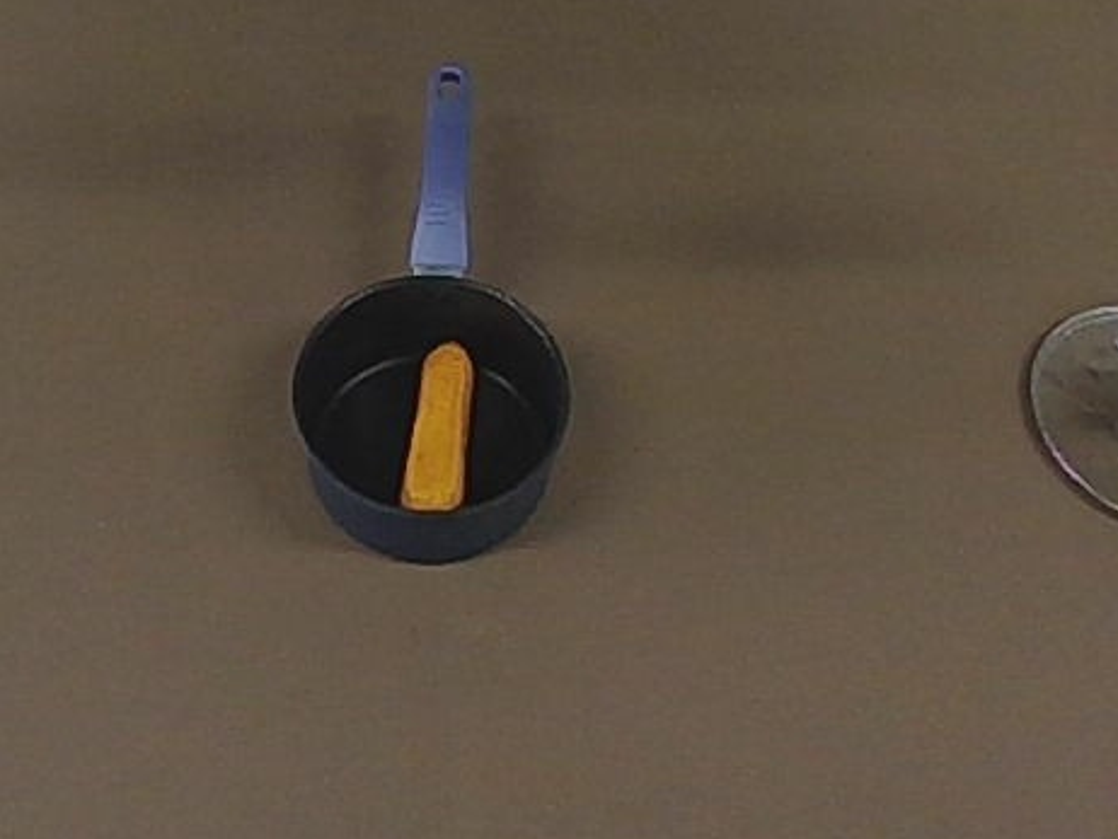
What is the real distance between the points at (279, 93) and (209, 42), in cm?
8.1
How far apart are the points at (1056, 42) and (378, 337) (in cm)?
61.9
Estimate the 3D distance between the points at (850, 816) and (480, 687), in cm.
22.1
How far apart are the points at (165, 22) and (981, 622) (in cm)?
75.0
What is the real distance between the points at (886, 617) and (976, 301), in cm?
25.5
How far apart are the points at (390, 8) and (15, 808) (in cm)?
67.2
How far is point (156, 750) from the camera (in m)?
0.863
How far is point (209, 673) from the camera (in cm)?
89.0
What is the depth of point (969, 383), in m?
1.015
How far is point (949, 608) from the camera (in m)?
0.920
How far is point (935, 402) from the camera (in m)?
1.006
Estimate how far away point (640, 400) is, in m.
1.003
